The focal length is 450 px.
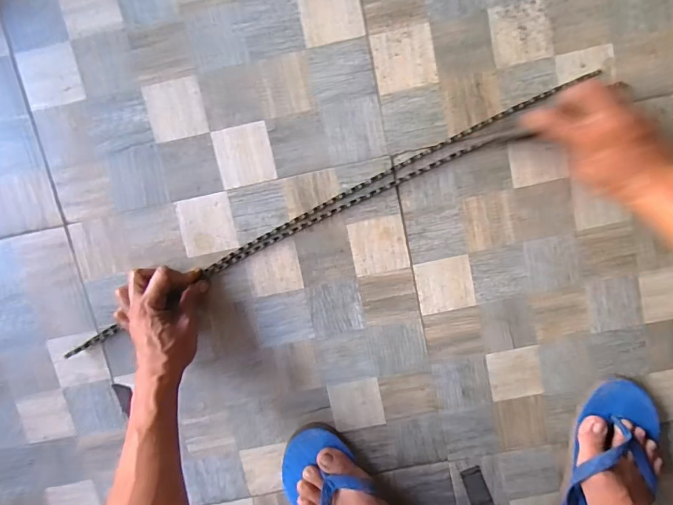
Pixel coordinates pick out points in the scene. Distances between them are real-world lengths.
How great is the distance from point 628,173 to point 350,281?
31.1 centimetres

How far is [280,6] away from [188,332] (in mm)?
379

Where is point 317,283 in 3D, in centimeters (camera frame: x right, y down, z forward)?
(-2.3, 3.8, 54.9)

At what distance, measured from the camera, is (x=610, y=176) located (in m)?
0.446

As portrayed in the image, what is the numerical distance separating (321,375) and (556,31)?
0.486m

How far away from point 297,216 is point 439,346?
0.237 metres

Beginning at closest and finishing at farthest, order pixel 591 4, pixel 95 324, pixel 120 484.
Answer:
pixel 120 484, pixel 591 4, pixel 95 324

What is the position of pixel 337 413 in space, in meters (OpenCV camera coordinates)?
(0.002, 0.206, 0.577)

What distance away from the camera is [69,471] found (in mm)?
598

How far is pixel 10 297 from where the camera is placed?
0.549 meters

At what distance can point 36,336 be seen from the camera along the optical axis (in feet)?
1.841

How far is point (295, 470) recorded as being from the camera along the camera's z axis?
56.6cm

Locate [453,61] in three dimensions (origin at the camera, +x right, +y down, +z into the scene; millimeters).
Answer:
(133, -217, 509)

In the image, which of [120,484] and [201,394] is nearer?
[120,484]

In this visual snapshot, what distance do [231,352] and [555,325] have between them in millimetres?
404

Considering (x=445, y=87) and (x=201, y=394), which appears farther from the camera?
(x=201, y=394)

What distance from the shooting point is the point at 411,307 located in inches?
21.80

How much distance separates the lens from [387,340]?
0.559 m

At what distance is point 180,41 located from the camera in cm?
50.4

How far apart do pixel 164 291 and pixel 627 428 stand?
0.573m

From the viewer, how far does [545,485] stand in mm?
586

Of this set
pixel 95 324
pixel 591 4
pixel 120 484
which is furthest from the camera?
pixel 95 324

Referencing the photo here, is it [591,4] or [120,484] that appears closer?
[120,484]
